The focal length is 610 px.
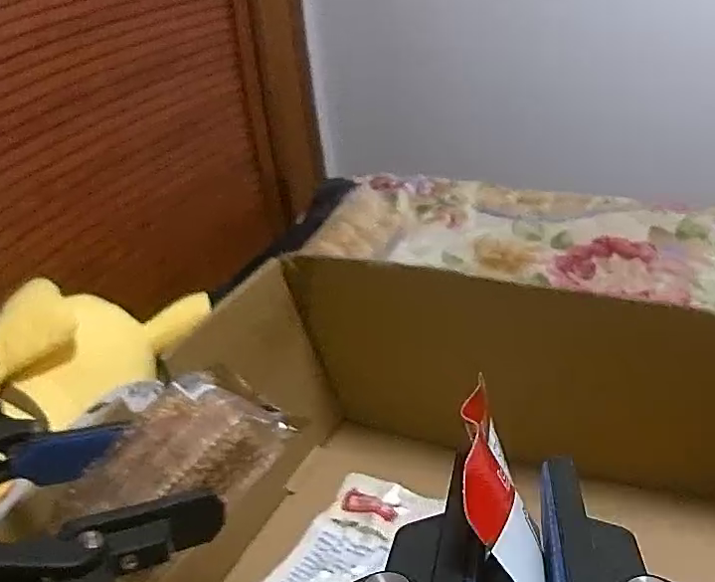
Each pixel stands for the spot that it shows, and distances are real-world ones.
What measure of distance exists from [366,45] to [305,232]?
1261mm

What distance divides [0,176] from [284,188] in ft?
2.299

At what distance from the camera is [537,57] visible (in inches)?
72.38

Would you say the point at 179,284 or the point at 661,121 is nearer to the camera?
the point at 179,284

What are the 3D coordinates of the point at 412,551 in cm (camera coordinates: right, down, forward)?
(0.7, 4.2, 9.3)

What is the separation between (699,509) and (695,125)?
1.774 m

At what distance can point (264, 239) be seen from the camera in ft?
4.356

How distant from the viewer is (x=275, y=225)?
135.7 cm

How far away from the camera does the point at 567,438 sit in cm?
32.1

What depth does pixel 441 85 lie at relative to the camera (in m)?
2.060

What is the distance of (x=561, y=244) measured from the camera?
1.137m

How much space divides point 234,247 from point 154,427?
3.508 feet

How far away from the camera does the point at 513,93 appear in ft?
6.381

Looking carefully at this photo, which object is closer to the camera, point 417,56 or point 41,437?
point 41,437

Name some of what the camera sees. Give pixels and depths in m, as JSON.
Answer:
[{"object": "flat white pack", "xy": [338, 548], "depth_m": 0.307}, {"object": "white-and-red pouch", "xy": [492, 488], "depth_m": 0.090}, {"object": "box", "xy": [557, 349], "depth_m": 0.297}]

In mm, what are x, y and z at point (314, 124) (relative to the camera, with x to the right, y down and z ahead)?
(-177, -617, 2250)

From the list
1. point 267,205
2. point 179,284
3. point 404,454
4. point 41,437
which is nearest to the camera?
point 41,437

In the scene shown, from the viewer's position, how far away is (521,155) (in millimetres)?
2052
